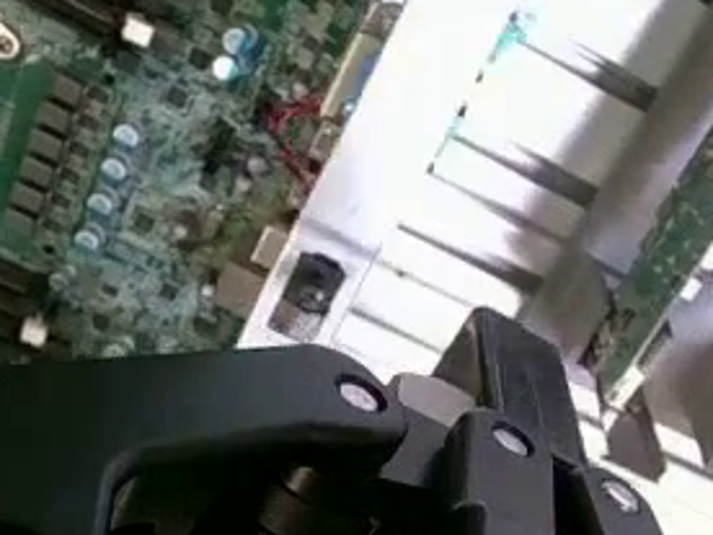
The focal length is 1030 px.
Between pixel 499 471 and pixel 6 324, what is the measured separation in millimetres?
312

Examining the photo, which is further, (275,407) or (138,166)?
(138,166)

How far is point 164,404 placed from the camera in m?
0.095

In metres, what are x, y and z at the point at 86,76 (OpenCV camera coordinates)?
(-0.085, -0.059, 0.345)

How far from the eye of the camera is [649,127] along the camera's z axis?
13.88 inches

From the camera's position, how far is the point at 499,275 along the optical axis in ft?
1.260

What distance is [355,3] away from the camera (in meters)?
0.328

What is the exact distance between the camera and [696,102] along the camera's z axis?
0.346 metres

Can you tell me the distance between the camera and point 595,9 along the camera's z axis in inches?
13.43

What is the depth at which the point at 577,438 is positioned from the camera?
0.132 meters

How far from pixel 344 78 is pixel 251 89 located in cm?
11.9

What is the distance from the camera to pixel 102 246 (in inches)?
14.51

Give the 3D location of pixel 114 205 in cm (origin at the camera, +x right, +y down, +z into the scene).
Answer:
(-8.0, -2.0, 35.9)

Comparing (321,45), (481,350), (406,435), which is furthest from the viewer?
(321,45)

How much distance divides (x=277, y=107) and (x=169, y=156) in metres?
0.041

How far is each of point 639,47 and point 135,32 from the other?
0.161 metres

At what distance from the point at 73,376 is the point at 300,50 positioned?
0.254 metres

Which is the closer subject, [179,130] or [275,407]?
[275,407]

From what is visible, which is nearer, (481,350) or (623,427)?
(481,350)

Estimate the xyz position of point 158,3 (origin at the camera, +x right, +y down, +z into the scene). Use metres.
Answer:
(-0.057, -0.077, 0.322)

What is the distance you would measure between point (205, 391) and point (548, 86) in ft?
0.903

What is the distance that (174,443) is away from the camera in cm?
9.0

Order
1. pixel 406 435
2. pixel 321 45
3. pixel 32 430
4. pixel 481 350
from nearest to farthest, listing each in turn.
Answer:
1. pixel 32 430
2. pixel 406 435
3. pixel 481 350
4. pixel 321 45
